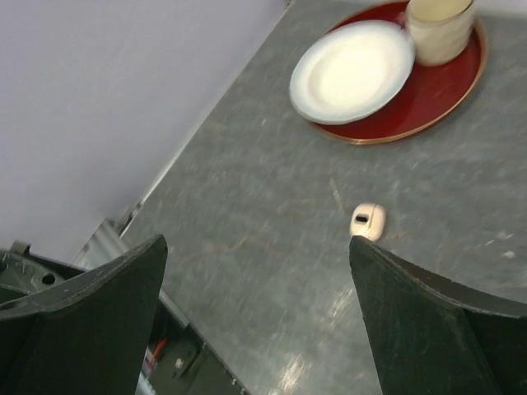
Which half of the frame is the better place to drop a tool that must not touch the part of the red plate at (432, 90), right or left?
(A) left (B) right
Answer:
(A) left
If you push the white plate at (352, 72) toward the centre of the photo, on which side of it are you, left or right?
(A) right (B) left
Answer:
(A) right
